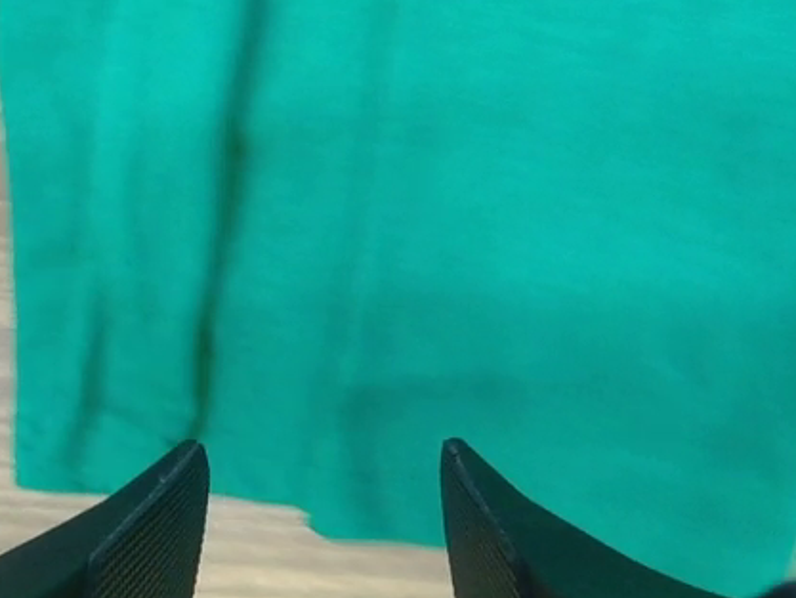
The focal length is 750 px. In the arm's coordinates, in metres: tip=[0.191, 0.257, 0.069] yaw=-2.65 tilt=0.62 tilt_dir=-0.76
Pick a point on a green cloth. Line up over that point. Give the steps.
Green cloth: at (556, 182)
Spot straight below the gripper: (371, 378)
Gap right in the image ~ 0.044 m
Gap up in the image ~ 0.051 m
Image right, in the arm's axes = (cos(yaw), sin(yaw)) = (cos(-2.65), sin(-2.65)) = (-0.882, -0.472)
Image up, in the arm's axes = (-sin(yaw), cos(yaw)) = (0.472, -0.882)
Move = gap right * image right + gap up * image up = 0.044 * (-0.882, -0.472) + 0.051 * (0.472, -0.882) = (-0.015, -0.066) m
Goal = tip + move = (0.191, 0.257) + (-0.015, -0.066) = (0.176, 0.191) m
Length of the move = sqrt((-0.015)**2 + (-0.066)**2) = 0.068 m
Lined up before the move (within 0.02 m)? 0.068 >= 0.02, so no
